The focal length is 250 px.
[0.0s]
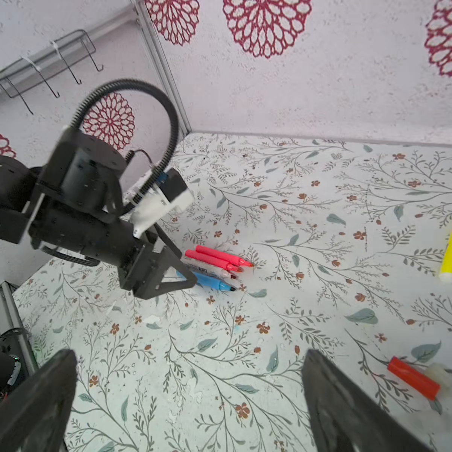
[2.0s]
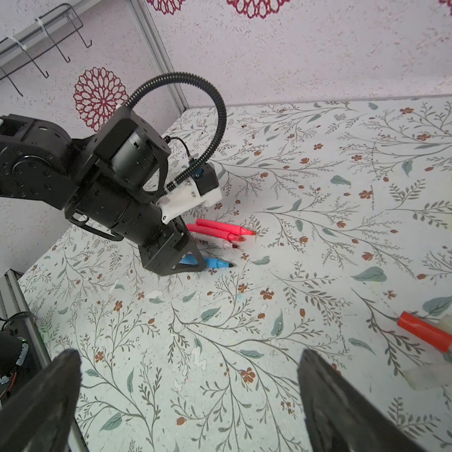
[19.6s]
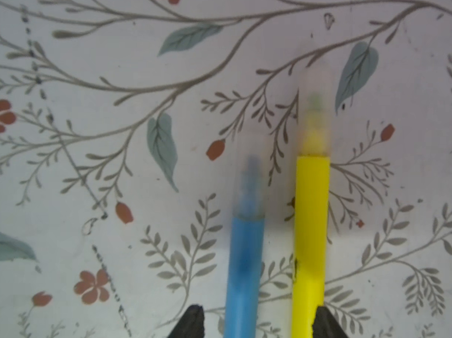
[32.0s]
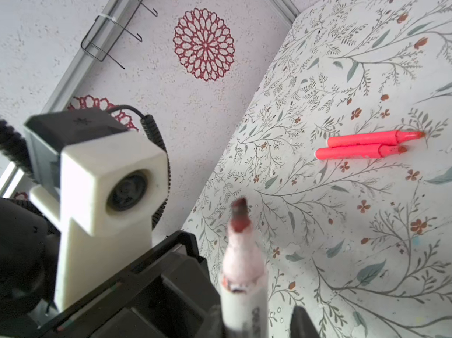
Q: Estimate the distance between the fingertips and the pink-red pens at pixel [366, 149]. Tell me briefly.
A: Estimated at 23.7 centimeters.
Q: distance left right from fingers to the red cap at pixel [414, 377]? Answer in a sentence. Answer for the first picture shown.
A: It's 22.2 centimeters right.
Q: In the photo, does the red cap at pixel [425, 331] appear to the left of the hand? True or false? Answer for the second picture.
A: False.
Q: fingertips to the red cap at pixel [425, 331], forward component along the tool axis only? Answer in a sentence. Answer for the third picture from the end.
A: The red cap at pixel [425, 331] is 10.3 centimeters ahead.
